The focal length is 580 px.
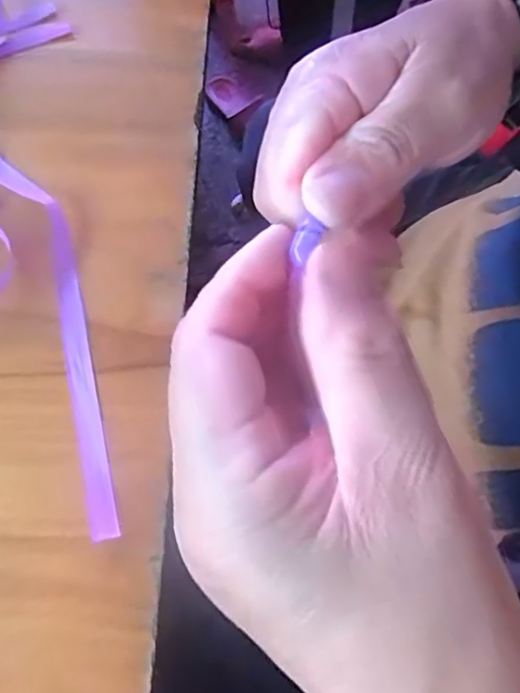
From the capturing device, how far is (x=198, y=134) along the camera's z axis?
0.278 metres

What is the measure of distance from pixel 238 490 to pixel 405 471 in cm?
3.5

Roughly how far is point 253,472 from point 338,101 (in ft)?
0.329

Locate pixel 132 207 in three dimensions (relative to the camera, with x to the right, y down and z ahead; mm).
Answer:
(-60, -66, 265)

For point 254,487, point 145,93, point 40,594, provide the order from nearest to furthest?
point 254,487 < point 40,594 < point 145,93

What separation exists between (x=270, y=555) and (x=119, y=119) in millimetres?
232

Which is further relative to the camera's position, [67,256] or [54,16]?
[54,16]

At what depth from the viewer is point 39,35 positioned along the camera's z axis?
0.958 ft

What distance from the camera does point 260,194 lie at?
162 millimetres

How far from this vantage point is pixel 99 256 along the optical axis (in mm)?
257

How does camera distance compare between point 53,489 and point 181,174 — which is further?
point 181,174

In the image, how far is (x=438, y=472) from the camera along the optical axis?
128 mm

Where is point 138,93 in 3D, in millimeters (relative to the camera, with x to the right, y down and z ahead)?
(-63, -132, 283)

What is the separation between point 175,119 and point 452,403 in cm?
18.7

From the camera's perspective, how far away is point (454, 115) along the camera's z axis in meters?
0.157

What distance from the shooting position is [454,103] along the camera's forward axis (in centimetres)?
15.7

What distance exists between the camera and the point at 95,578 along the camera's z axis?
22.2cm

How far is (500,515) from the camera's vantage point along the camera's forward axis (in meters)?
0.229

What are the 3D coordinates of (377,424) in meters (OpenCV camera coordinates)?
(0.025, 0.015, 0.129)

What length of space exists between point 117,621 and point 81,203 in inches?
6.68

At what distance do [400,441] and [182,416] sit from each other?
46 mm

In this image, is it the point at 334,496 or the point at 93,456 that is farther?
the point at 93,456

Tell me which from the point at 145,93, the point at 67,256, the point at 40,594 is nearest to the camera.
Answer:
the point at 40,594
